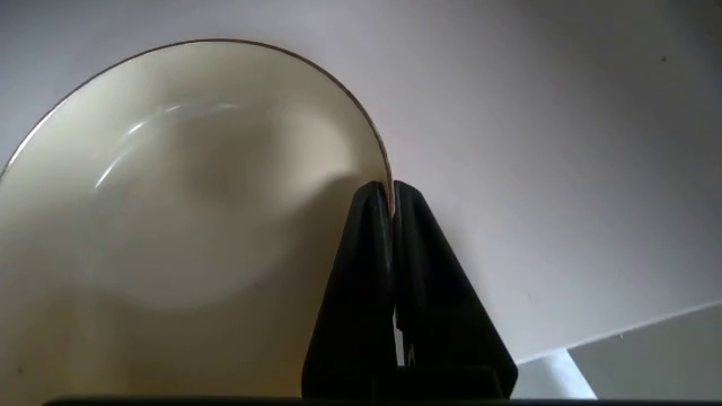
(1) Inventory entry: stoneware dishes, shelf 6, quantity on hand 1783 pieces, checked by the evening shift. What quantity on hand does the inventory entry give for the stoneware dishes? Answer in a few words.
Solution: 1783 pieces
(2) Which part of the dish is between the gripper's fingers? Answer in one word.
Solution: Rim
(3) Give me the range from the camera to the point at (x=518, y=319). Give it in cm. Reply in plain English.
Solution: I'd say 12.3 cm.
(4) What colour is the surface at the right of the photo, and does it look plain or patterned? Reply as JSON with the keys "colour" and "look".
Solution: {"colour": "grey-white", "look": "plain"}
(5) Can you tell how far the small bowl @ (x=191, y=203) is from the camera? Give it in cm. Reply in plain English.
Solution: It's roughly 14.7 cm from the lens.
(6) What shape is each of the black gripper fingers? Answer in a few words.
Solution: Tapered, narrowing towards the tip
